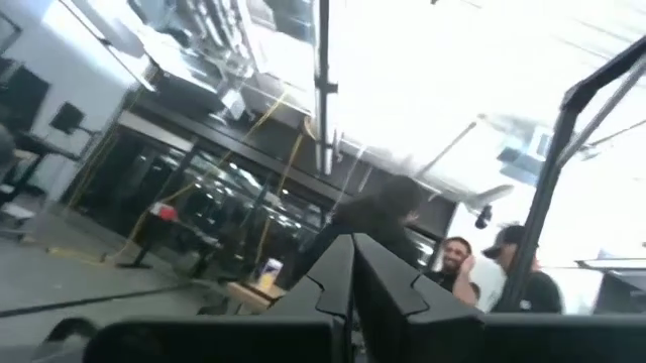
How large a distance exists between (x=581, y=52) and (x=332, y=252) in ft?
8.951

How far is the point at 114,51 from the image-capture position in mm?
4102

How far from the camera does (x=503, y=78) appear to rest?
2.508m

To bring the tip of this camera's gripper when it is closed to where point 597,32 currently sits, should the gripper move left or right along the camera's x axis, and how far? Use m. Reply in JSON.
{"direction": "right", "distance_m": 1.612}

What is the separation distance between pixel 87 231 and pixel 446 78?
4550mm

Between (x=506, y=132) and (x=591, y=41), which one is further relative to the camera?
(x=506, y=132)

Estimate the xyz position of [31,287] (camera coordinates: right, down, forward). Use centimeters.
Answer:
(-213.6, 75.1, 235.3)

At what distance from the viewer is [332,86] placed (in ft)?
8.180

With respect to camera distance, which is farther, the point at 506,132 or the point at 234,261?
the point at 234,261

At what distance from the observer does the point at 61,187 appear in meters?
4.125

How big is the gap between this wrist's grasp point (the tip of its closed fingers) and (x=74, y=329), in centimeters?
67.9

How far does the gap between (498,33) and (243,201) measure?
3.513 meters

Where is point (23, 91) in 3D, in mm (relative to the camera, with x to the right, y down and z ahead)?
(-3001, -931, 3218)

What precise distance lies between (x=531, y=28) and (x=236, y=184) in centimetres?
373.6

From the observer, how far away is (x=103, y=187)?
4.469 meters

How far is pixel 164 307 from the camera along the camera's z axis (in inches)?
121.88

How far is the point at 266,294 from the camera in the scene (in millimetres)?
1988

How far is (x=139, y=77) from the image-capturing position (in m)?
4.580

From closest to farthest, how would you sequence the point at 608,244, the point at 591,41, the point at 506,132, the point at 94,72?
the point at 591,41 < the point at 506,132 < the point at 608,244 < the point at 94,72

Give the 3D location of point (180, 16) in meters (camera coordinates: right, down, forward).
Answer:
(-1.596, -1.852, 3.563)

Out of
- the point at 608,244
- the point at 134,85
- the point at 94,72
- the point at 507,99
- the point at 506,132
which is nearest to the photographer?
the point at 507,99

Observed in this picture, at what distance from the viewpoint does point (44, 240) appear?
3231 millimetres

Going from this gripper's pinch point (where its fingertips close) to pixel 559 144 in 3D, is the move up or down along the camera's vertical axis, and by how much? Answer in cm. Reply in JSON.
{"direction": "up", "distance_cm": 12.1}

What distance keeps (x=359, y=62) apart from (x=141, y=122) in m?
3.538

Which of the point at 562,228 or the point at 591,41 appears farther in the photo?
the point at 562,228

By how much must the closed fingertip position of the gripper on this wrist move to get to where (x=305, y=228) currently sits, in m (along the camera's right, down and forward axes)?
(-0.283, 0.578, 4.367)

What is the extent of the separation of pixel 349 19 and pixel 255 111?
2.735 m
